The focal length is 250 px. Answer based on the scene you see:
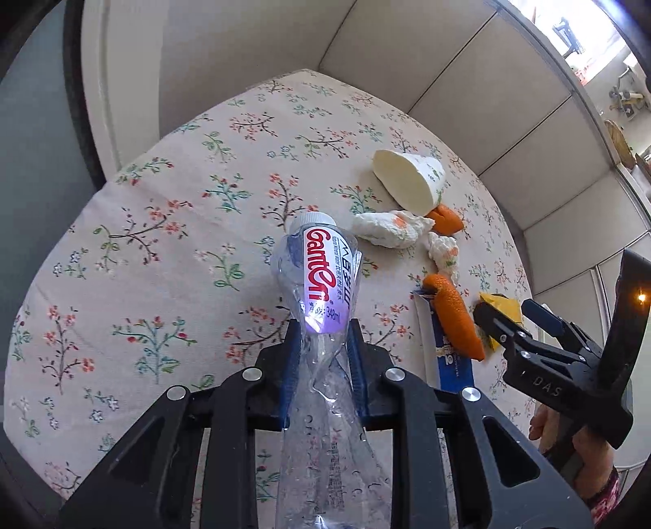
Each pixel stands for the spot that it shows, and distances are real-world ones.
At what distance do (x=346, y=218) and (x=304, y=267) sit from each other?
124 millimetres

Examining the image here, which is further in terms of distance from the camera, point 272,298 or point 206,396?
point 272,298

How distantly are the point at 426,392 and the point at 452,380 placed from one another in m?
0.162

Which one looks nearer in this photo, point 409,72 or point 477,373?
point 477,373

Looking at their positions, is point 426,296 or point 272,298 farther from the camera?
point 426,296

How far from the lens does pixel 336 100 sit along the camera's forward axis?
31.2 cm

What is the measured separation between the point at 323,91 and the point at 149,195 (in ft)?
0.961

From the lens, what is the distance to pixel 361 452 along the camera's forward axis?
63mm

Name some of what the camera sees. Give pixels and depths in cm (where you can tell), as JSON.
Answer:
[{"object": "crushed clear plastic water bottle", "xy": [322, 309]}, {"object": "floral worktop", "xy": [171, 252], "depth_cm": 15.2}]

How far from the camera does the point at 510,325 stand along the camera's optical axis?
0.446ft

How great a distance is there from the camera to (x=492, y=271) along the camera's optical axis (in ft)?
1.025

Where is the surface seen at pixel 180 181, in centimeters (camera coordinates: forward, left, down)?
(17.3, 11.8, -6.9)

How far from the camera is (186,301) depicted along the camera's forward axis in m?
0.146

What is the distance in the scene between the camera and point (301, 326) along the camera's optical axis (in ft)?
0.346

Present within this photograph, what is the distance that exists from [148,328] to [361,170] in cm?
25.2

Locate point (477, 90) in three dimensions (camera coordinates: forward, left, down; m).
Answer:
(0.608, -0.542, -0.623)

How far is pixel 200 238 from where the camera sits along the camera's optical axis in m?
0.165

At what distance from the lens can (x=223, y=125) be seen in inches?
8.50
